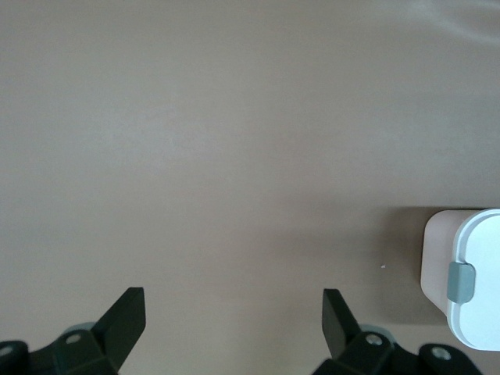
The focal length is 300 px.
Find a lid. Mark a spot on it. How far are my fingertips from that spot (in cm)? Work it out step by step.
Where the fingertips would meet: pixel (233, 305), depth ≈ 16.4 cm
Lid: pixel (474, 267), depth ≈ 47.8 cm
Ahead = object depth − fingertip depth = 47.8 − 16.4 = 31.4 cm
Right of the fingertips ≈ 36.4 cm
Down from the fingertips ≈ 6.0 cm
Total distance = √(ahead² + right² + down²) = √(31.4² + 36.4² + 6.0²) = 48.4 cm
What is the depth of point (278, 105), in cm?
60.7
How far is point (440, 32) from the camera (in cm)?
59.6
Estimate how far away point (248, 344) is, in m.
0.653
